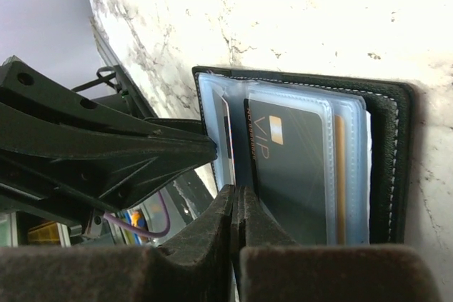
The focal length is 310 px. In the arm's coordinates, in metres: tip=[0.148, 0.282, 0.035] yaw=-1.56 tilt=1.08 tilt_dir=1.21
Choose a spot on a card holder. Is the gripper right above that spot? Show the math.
Card holder: pixel (386, 96)
Going straight down, the gripper lands at: (262, 180)
Gap right in the image ≈ 0.053 m
Gap up in the image ≈ 0.061 m
Image right, in the arm's axes = (cos(yaw), sin(yaw)) = (cos(-1.56), sin(-1.56)) = (0.011, -1.000)
Image up, in the arm's axes = (-sin(yaw), cos(yaw)) = (1.000, 0.011)
Move = gap right * image right + gap up * image up = 0.053 * (0.011, -1.000) + 0.061 * (1.000, 0.011) = (0.062, -0.052) m
Goal = tip + move = (0.148, 0.282) + (0.062, -0.052) = (0.210, 0.230) m
Length of the move = sqrt(0.062^2 + (-0.052)^2) = 0.081 m
Lined up (within 0.02 m)? 0.081 >= 0.02, so no
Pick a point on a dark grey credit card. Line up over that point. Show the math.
Dark grey credit card: pixel (284, 128)
Going straight down, the gripper lands at: (262, 180)
Gap right in the image ≈ 0.012 m
Gap up in the image ≈ 0.035 m
Image right, in the arm's axes = (cos(yaw), sin(yaw)) = (cos(-1.56), sin(-1.56)) = (0.011, -1.000)
Image up, in the arm's axes = (-sin(yaw), cos(yaw)) = (1.000, 0.011)
Move = gap right * image right + gap up * image up = 0.012 * (0.011, -1.000) + 0.035 * (1.000, 0.011) = (0.035, -0.012) m
Goal = tip + move = (0.148, 0.282) + (0.035, -0.012) = (0.183, 0.270) m
Length of the move = sqrt(0.035^2 + (-0.012)^2) = 0.037 m
Lined up to begin with (within 0.02 m)? 0.037 >= 0.02, so no
